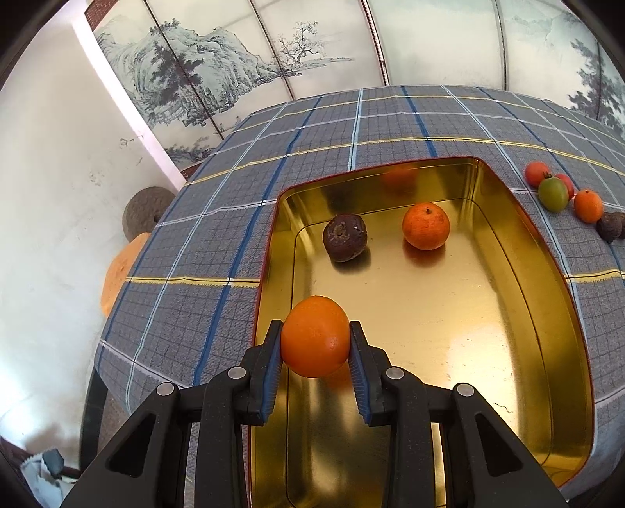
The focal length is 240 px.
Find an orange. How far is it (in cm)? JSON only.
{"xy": [315, 330], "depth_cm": 9.8}
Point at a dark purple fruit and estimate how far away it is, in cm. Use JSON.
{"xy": [346, 231], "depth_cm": 17.8}
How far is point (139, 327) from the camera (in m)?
0.228
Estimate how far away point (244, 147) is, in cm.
42.8
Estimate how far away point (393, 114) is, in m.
0.338
